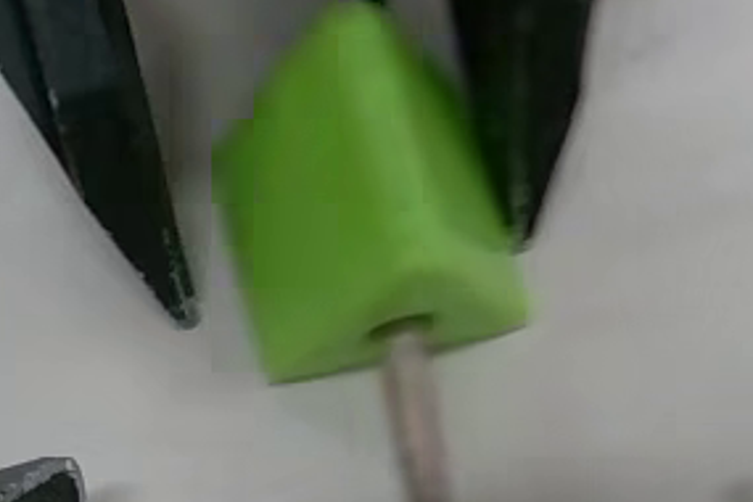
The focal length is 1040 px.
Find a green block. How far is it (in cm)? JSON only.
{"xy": [365, 217], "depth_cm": 10.0}
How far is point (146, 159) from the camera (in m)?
0.10
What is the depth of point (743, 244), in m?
0.12
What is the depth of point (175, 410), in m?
0.12
